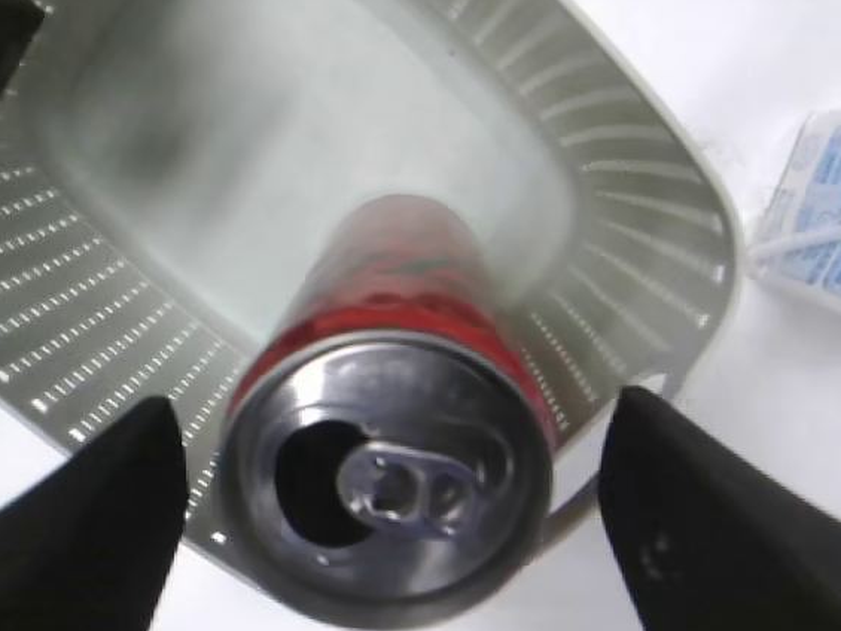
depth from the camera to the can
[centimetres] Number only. 9.3
